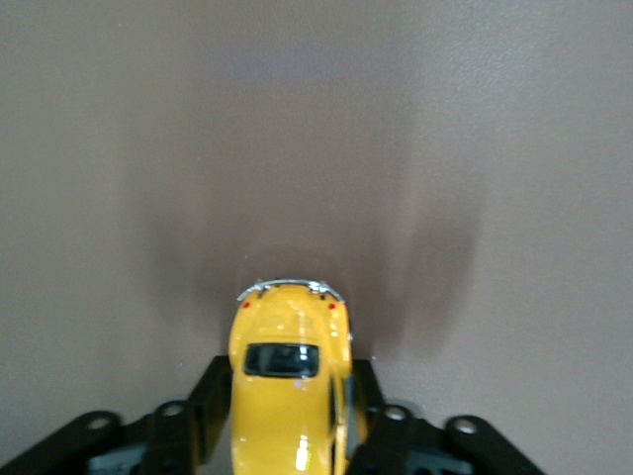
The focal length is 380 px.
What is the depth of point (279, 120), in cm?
14.6
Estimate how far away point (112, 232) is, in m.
0.162
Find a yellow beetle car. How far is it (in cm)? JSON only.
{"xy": [291, 336], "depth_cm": 13.2}
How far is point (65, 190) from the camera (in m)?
0.162
